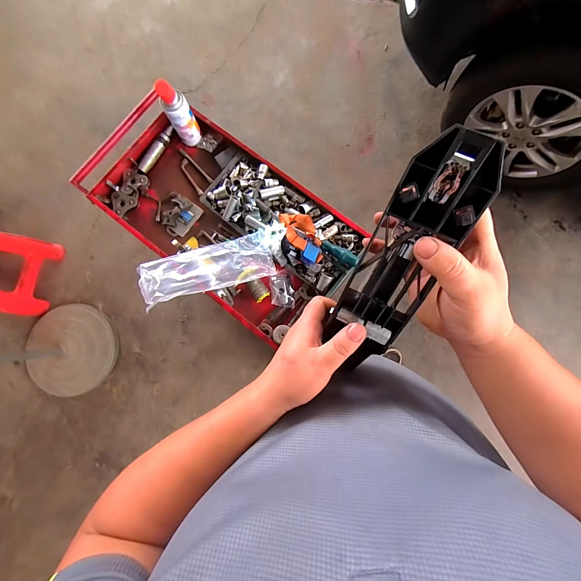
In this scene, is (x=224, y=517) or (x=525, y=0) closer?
(x=224, y=517)

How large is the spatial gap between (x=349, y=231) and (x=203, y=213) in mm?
394

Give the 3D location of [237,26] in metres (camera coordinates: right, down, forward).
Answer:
(-0.321, -1.607, 1.662)

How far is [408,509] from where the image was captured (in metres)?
0.185

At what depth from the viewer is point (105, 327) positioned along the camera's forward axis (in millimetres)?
1387

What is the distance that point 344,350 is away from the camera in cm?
26.6

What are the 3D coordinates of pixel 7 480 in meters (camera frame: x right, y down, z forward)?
(-1.318, 0.883, 1.271)

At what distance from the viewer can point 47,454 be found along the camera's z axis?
133.3cm

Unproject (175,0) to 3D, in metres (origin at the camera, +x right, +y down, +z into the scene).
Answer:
(-0.734, -1.848, 1.742)

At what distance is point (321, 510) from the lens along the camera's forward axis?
0.196 meters

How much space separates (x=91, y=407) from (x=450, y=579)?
66.22 inches

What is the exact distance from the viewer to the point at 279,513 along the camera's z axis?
7.76 inches

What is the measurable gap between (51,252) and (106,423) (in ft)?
2.984

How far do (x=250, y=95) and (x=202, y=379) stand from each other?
5.301ft

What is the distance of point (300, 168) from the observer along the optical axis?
1470mm

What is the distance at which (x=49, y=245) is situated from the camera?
138.9 cm

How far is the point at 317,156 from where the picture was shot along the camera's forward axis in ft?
4.934

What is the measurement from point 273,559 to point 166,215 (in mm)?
728

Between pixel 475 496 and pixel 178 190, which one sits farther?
pixel 178 190

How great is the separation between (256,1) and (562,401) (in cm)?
241.0

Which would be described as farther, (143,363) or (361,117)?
(361,117)

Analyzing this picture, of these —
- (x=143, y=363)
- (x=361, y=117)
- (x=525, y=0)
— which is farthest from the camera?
(x=361, y=117)

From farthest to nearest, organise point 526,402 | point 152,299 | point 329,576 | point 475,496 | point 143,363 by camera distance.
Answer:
point 143,363 > point 152,299 > point 526,402 > point 475,496 > point 329,576
